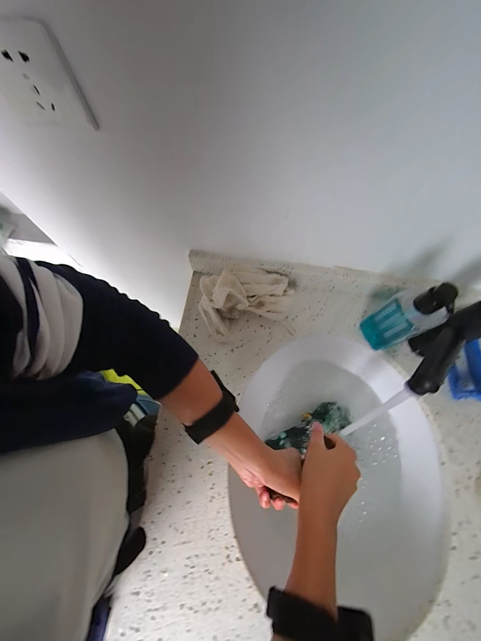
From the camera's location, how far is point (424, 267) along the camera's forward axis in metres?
0.408

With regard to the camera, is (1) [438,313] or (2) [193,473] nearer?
(1) [438,313]

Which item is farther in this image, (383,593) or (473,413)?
(473,413)

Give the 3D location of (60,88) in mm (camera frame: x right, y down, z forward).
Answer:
(-170, -218, 237)

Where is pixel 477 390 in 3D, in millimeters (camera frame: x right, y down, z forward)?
(370, 109, 392)

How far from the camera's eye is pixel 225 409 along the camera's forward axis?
0.989 feet

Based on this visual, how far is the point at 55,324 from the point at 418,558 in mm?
530

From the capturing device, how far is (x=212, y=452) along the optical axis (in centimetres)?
38.2

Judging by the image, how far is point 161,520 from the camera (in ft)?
1.146

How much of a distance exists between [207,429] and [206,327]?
0.201m

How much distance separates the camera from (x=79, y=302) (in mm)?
201

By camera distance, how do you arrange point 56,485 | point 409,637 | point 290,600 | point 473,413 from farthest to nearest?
point 473,413 → point 409,637 → point 290,600 → point 56,485

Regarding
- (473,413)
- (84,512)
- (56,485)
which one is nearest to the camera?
(56,485)

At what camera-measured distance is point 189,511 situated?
0.353 metres

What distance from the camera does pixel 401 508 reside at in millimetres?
408

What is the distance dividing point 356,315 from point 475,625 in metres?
0.422

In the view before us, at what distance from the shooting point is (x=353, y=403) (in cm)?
53.7

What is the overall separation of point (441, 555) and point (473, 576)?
1.46 inches

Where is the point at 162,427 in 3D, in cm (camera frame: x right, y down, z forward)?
(-12.1, 16.7, 39.2)

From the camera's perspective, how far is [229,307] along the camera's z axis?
0.440 m

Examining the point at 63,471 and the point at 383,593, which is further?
the point at 383,593

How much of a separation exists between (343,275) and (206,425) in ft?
1.104

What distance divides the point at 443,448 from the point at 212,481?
35.7 cm
